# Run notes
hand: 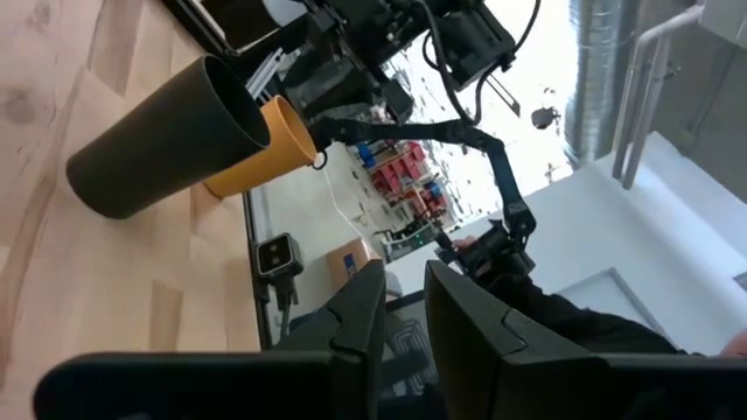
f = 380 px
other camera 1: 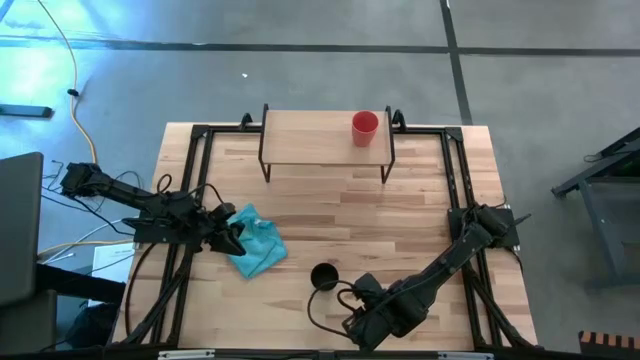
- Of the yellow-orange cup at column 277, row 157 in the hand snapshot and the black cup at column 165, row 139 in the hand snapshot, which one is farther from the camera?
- The yellow-orange cup
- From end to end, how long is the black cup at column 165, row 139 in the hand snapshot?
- 14.6 centimeters
